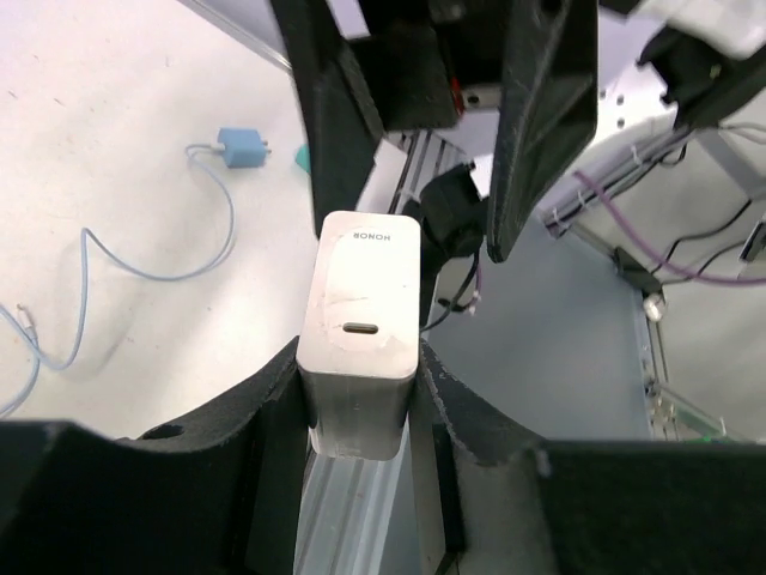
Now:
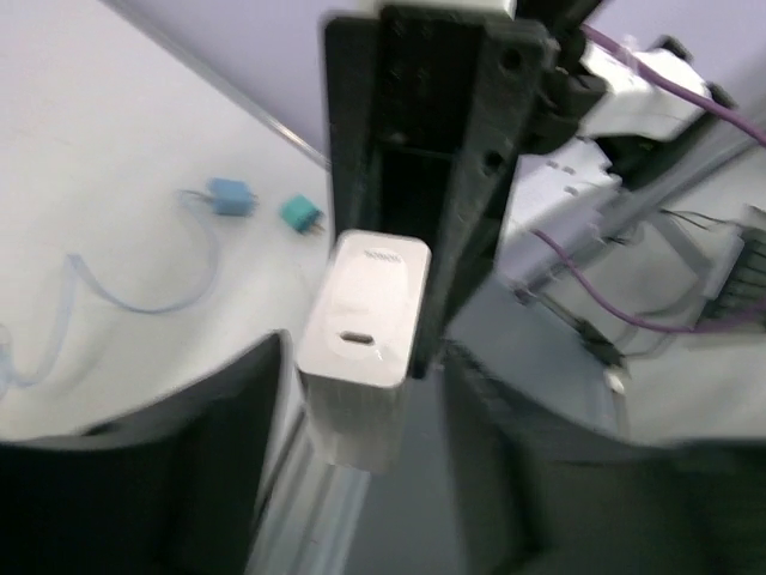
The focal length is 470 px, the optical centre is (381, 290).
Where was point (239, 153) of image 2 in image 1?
[245, 97]
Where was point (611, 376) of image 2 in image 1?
[646, 304]
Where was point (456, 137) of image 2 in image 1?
moved
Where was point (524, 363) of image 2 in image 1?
[558, 299]
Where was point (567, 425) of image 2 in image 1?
on the gripper
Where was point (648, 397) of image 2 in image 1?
[684, 322]
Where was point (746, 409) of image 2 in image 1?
out of view
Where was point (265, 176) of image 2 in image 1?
[275, 120]
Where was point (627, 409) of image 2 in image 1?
[665, 338]
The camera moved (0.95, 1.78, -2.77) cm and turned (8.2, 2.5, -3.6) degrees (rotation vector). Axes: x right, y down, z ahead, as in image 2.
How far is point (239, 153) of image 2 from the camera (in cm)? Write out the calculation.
Same point in image 1: (245, 97)
Lens distortion: small
With the camera's turn undone = (245, 97) rotated by (-8.2, -2.5, 3.6) degrees = (240, 161)
Shift in y = 161 - 153 = 8 px, too small to triangulate
Depth by eye ≈ 66.8 cm
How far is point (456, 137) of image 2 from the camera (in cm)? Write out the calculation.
Same point in image 1: it moved, so can't triangulate
Depth by eye ≈ 18.6 cm
